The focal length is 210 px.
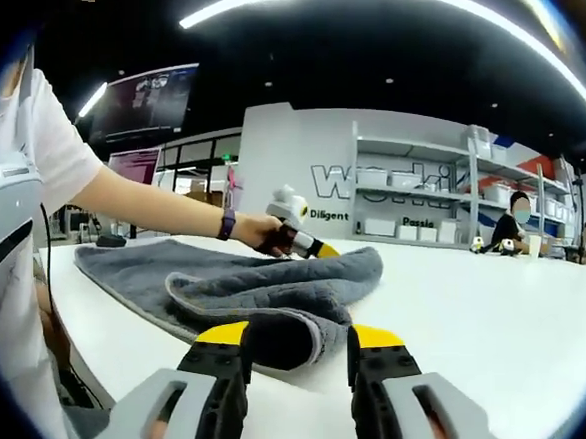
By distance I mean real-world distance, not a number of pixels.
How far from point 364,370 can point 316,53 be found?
2.618 metres

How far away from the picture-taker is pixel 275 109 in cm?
288.2

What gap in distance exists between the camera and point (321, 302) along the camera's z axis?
17.7 cm

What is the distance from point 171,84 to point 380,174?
231.1 cm

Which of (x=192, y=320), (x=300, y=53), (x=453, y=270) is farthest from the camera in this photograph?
(x=300, y=53)

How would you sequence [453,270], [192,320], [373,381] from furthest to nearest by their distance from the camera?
[453,270], [192,320], [373,381]

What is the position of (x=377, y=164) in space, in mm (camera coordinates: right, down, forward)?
(1139, -755, 2654)

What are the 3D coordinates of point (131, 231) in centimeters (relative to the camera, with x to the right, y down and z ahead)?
(-76.1, 4.6, 78.6)

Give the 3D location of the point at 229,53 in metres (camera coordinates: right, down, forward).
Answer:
(-0.739, -1.937, 1.818)

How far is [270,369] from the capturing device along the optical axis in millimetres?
121

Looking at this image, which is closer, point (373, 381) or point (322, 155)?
point (373, 381)

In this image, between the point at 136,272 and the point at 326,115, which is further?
the point at 326,115

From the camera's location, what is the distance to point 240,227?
414 mm

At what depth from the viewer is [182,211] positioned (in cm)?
35.6

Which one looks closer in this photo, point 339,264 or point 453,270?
point 339,264

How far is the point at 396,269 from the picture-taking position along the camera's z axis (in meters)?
0.469

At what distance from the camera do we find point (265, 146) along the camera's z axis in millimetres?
2907

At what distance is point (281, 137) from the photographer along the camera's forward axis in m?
2.877

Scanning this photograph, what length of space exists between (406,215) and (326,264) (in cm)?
270.3

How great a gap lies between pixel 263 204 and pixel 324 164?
1007 millimetres

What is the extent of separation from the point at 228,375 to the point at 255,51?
2671 millimetres

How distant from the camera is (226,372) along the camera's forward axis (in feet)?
0.210

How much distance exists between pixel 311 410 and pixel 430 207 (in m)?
3.035
